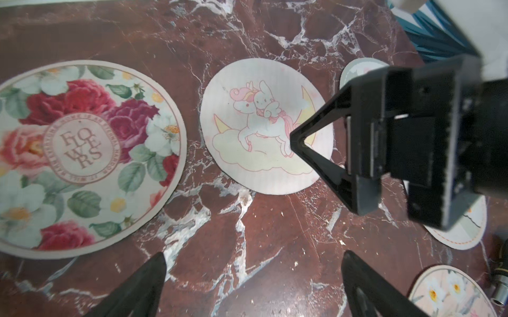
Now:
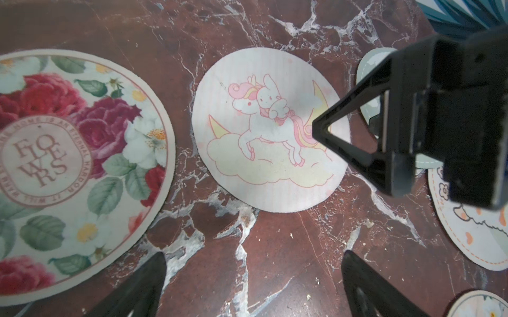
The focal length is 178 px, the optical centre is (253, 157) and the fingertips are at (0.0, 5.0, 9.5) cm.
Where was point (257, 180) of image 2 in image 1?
[253, 168]
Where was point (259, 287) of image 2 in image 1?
[255, 254]
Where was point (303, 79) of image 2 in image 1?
[293, 85]
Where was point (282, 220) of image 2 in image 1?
[274, 201]
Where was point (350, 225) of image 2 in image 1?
[332, 207]
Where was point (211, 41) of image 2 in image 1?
[215, 53]
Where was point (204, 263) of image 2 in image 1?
[210, 233]
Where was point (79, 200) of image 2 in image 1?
[111, 179]
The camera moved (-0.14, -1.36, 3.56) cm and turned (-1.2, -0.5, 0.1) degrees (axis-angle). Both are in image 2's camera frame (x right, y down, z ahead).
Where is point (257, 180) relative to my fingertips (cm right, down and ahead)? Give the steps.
In image 1: (253, 168)
Lens distortion: small
Corrected for the turn = (253, 168) rotated by (1.2, 0.5, -0.1) degrees = (255, 164)
Shift in y = 164 − 180 = -16 px
Pixels from centre = 164 − 157 = 7 px
Depth = (focal length × move down − pixels from centre × move ahead) ÷ shift = (178 × (-1.36) − 7 × 3.56) ÷ (-16) = (-242.08 − 24.92) ÷ (-16) = -267 ÷ (-16) = 16.7 cm
Right of the camera = (x − centre x) × depth ÷ focal length = (257 − 253) × 16.7 ÷ 178 = 0.4 cm
Down from the camera = (y − centre y) × depth ÷ focal length = (180 − 157) × 16.7 ÷ 178 = 2.2 cm
From the fingertips = (right, down, depth) − fingertips = (0.4, 2.2, 16.7) − (0.0, 5.0, 9.5) = (0.4, -2.8, 7.2) cm
Between the fingers? no
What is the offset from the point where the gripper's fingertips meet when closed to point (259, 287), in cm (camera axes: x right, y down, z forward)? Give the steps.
In image 1: (255, 254)
Lens distortion: small
Corrected for the turn = (255, 254) rotated by (1.2, 0.5, -0.1) degrees = (257, 249)
Shift in y = 249 − 287 = -38 px
Pixels from centre = 249 − 157 = 92 px
Depth = (focal length × move down − pixels from centre × move ahead) ÷ shift = (178 × (-1.36) − 92 × 3.56) ÷ (-38) = (-242.08 − 327.52) ÷ (-38) = -569.6 ÷ (-38) = 15.0 cm
Right of the camera ≈ 0.5 cm
Down from the camera ≈ 10.3 cm
From the fingertips = (right, down, depth) − fingertips = (0.5, 10.3, 15.0) − (0.0, 5.0, 9.5) = (0.5, 5.3, 5.5) cm
Between the fingers? no
